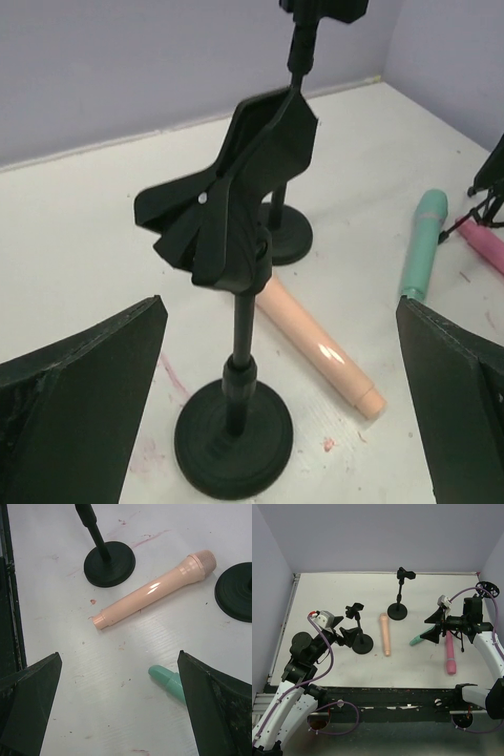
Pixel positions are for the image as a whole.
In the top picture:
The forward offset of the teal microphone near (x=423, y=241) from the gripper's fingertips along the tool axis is 11.5 inches.
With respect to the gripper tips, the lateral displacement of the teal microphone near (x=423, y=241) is 7.0 inches to the right.
